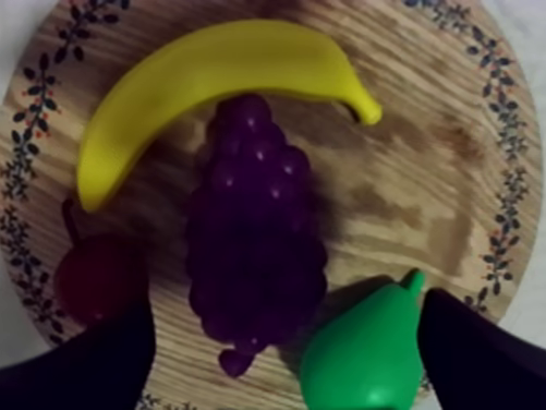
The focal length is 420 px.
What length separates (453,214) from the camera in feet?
0.759

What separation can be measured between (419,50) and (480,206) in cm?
9.8

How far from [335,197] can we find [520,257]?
0.130m

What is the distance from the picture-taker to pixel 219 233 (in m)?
0.177

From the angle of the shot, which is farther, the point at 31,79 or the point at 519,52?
the point at 519,52

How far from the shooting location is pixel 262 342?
0.617ft

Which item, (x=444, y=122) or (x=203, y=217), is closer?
(x=203, y=217)

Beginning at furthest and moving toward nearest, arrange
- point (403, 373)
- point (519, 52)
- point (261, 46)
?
1. point (519, 52)
2. point (403, 373)
3. point (261, 46)

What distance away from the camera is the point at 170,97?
0.172 metres

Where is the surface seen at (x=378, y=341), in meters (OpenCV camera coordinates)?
(0.053, 0.069, 0.199)

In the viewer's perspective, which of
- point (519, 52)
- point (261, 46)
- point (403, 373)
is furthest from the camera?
point (519, 52)

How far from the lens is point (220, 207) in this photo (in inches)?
6.94

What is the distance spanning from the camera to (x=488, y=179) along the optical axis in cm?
22.4

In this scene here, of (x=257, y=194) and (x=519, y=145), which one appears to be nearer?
(x=257, y=194)

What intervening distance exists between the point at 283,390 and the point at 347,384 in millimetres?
71

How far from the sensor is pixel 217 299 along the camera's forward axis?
180 millimetres

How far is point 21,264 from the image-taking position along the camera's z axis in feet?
0.700

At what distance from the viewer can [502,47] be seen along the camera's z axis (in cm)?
20.1

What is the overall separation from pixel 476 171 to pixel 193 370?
0.208 m

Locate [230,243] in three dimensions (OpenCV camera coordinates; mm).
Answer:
(-18, 16, 177)

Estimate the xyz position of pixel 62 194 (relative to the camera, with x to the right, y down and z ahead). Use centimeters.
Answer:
(-11.4, -0.6, 20.9)

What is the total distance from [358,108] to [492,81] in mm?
85

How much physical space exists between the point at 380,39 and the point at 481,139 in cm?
8.1
